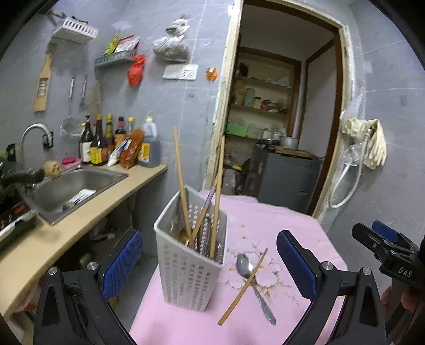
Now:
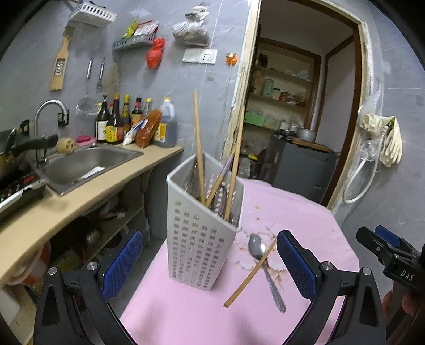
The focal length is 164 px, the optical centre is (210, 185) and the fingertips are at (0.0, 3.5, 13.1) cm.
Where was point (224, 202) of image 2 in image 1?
[209, 231]
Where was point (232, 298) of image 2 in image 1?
[225, 316]
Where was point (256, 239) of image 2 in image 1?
[243, 260]
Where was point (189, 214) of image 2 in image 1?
[178, 255]
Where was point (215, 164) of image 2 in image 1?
[198, 197]
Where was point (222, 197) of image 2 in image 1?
[207, 227]
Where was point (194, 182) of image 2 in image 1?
[179, 217]
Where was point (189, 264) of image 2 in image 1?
[182, 290]
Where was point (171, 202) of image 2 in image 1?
[160, 246]
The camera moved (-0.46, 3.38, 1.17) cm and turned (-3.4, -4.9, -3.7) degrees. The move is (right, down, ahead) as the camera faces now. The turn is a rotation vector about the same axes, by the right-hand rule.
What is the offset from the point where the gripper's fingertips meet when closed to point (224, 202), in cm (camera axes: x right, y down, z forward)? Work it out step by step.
Same point in image 1: (209, 231)
Lens distortion: too large to triangulate
Estimated depth: about 24.3 cm
Right of the camera = (x - centre x) * depth / focal length = (224 - 210) * 24.3 / 164 = 2.1 cm
Down from the camera = (y - centre y) * depth / focal length = (202 - 185) * 24.3 / 164 = 2.5 cm
Offset = (right, down, depth) - fingertips = (2.1, 2.5, 24.3) - (0.0, 3.5, 13.1) = (2.1, -1.0, 11.2) cm
Is that point where the fingertips would close? no
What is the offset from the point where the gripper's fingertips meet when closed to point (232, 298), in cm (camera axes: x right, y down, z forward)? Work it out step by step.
Same point in image 1: (225, 316)
Lens distortion: too large to triangulate
Estimated depth: about 20.0 cm
Right of the camera: about 3.3 cm
Down from the camera: about 17.0 cm
Offset = (right, down, depth) - fingertips = (3.3, 17.0, 20.0) - (0.0, 3.5, 13.1) = (3.3, 13.5, 6.9) cm
Is that point where the fingertips would close? no
